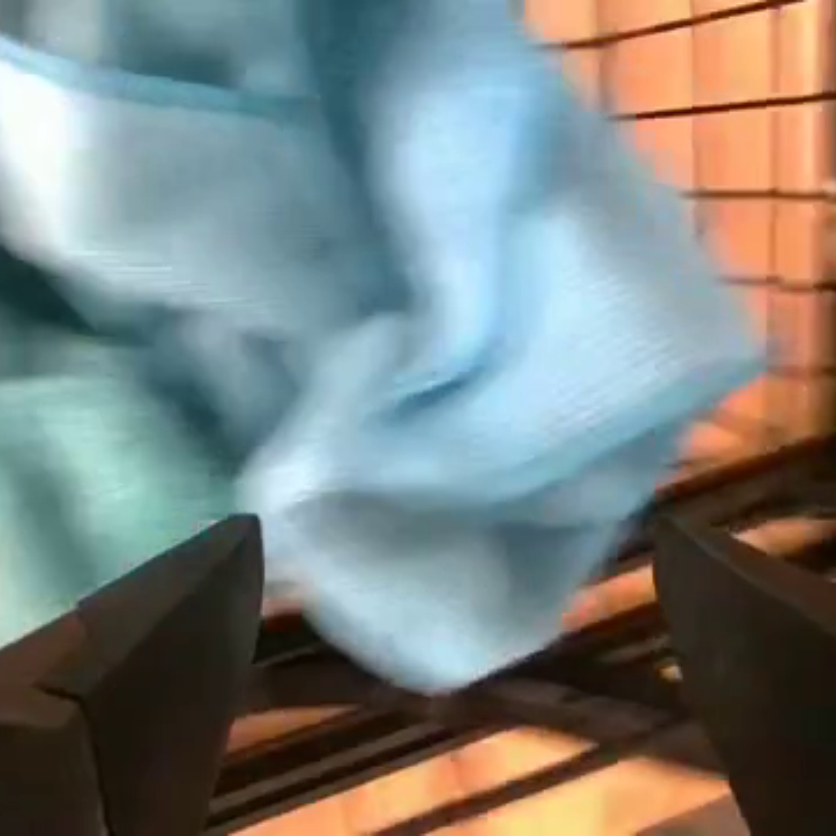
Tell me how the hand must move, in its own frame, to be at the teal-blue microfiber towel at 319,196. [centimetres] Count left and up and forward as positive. (2.8, 4.6, 7.1)
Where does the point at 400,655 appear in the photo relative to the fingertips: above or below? below
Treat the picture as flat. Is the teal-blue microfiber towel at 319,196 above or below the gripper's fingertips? above
